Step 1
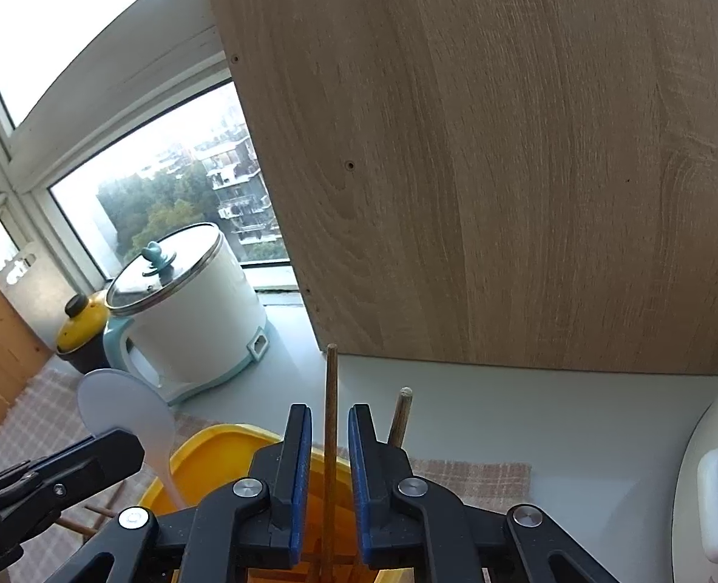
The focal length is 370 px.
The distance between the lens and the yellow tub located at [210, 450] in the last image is 20.0 cm.
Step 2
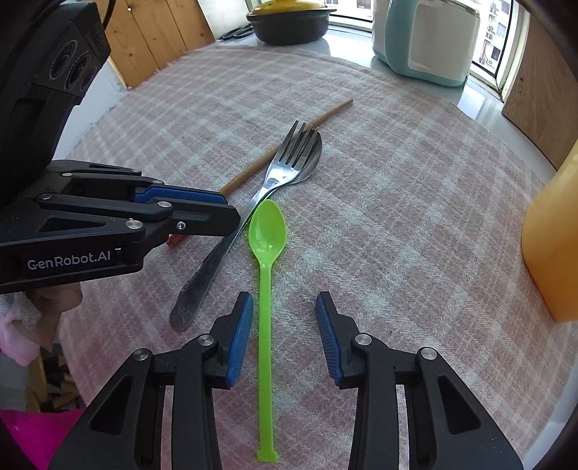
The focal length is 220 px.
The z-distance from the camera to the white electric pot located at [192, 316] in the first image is 37.1 cm.
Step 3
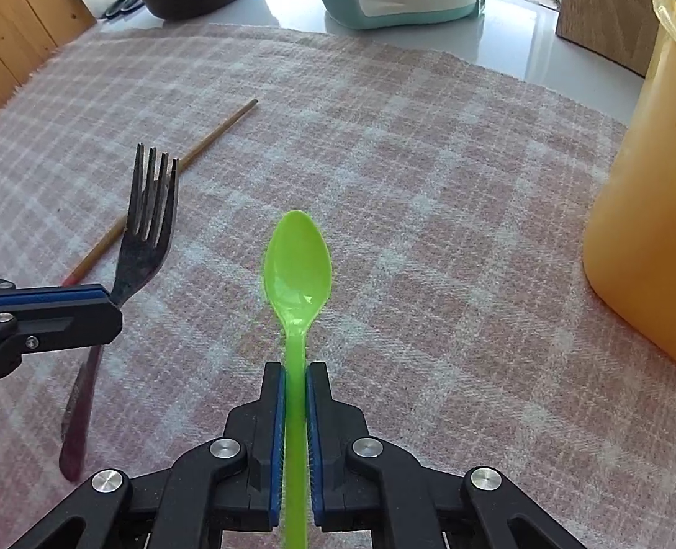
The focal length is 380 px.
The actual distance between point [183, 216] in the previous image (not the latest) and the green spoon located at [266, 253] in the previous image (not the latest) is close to 5.6 cm.
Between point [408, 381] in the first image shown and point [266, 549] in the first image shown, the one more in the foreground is point [266, 549] in the first image shown.
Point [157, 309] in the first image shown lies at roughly 34.8 cm from the camera.
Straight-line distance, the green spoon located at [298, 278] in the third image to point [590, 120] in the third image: 24.6 cm.
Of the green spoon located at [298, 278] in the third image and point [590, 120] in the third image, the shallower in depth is the green spoon located at [298, 278] in the third image.
